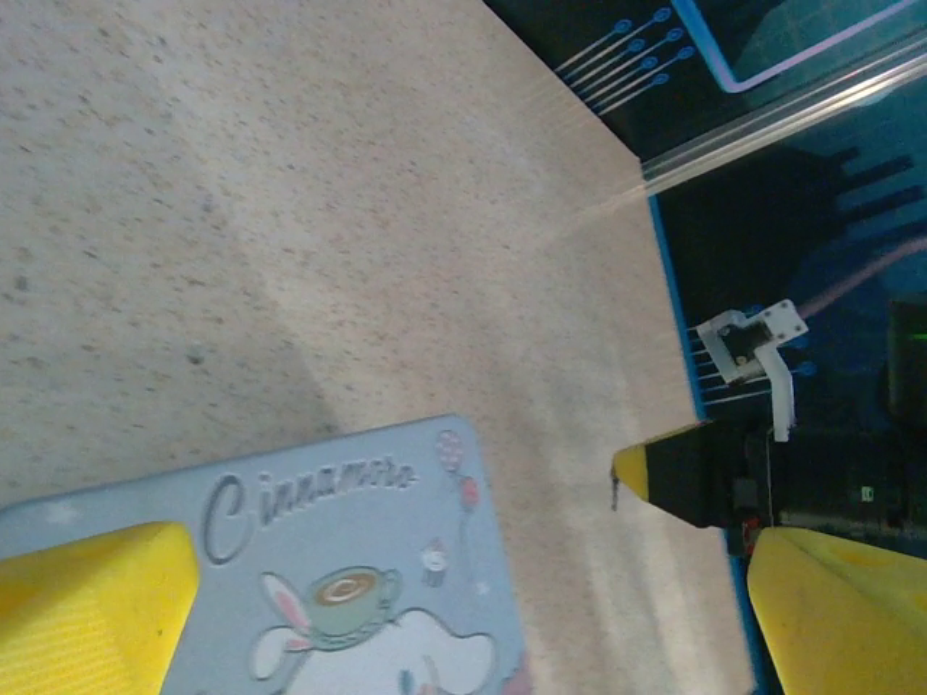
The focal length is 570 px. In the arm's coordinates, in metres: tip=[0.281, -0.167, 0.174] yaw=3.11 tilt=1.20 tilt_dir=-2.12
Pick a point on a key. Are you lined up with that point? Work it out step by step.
Key: pixel (614, 495)
Going straight down, the gripper lands at: (205, 578)
Offset right in the picture ≈ 0.387 m
Offset up in the picture ≈ 0.097 m
Picture right, in the arm's axes = (cos(yaw), sin(yaw)) = (cos(3.11), sin(3.11)) = (-1.000, 0.032)
Picture up, in the arm's axes = (-sin(yaw), cos(yaw)) = (-0.032, -1.000)
Move = offset right * picture right + offset up * picture up = 0.387 * (-1.000, 0.032) + 0.097 * (-0.032, -1.000) = (-0.390, -0.085) m
New position = tip + move = (0.281, -0.167) + (-0.390, -0.085) = (-0.109, -0.252) m
Length of the move = sqrt((-0.390)^2 + (-0.085)^2) = 0.399 m
Lined up (within 0.02 m)? 0.399 >= 0.02, so no
